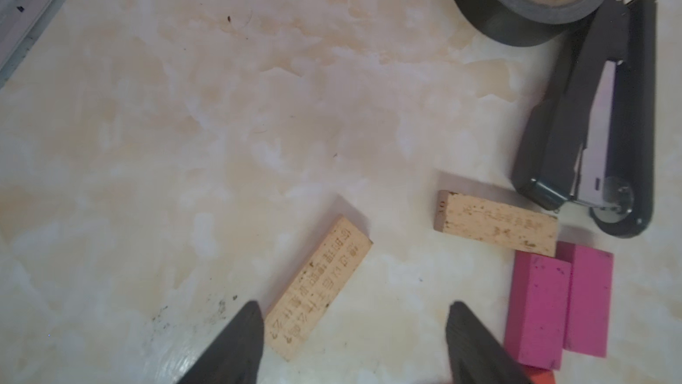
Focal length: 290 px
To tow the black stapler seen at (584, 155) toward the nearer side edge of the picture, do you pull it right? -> yes
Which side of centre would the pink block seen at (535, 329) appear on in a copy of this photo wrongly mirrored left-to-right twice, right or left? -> right
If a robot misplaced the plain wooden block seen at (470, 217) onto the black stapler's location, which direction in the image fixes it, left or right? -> left
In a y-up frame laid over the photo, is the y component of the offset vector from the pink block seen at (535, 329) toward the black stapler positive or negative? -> positive
